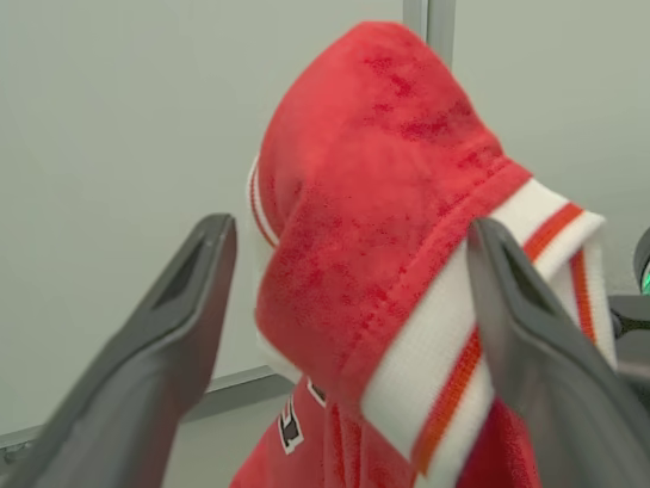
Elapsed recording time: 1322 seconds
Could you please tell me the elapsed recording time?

1322 seconds

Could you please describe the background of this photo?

The background is a plain, pale grey-green surface with a vertical strip near the top.

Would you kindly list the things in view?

In view are a red garment with white and orange striped trim, two dark grey gripper fingers, a pale panelled background and part of a dark object at the right edge.

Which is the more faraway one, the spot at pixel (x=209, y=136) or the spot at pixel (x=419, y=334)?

The spot at pixel (x=209, y=136)

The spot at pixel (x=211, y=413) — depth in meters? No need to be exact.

0.90 m

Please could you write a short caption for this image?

A gripper's two dark fingers at a red garment with striped ribbed trim.

